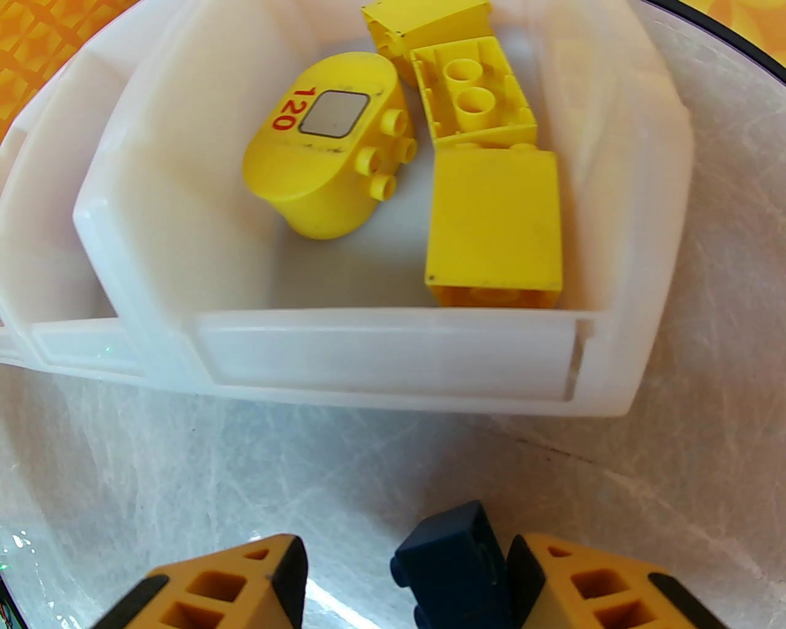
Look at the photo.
Operator: Pushing the blue lego seen at (451,560) in a straight line until it touches the yellow lego seen at (326,156): which way does the blue lego seen at (451,560) travel in the camera's view, right or left?
[1] left [2] right
Robot: 1
Operator: To pass between the blue lego seen at (451,560) and the yellow lego seen at (326,156) without going around either, which side of the blue lego seen at (451,560) should the fingers skim past, left or right?
[1] left [2] right
Robot: 1
Operator: If the image is revealed gradually from the bottom up, which of the yellow lego seen at (326,156) or the blue lego seen at (451,560) appears first?
[1] the yellow lego [2] the blue lego
Robot: 2
